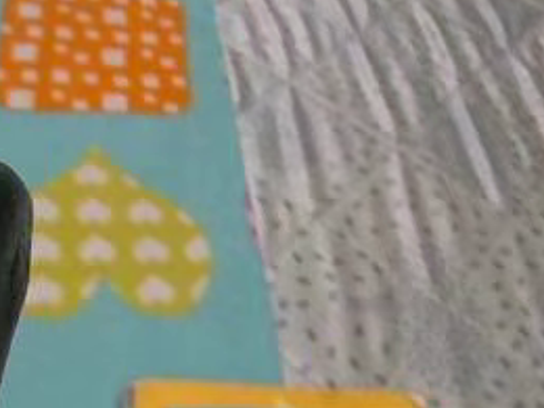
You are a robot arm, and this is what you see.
Report the point-to-point distance between the point at (296, 266) and the point at (176, 40). I need it in cm.
21.8

Estimate the distance between the camera and the point at (536, 337). I need it in cm.
54.5

Give me the range from the camera to the point at (70, 204). I need it in cm.
51.8

camera to the point at (296, 266) longer than camera to the point at (488, 109)? (yes/no)
no

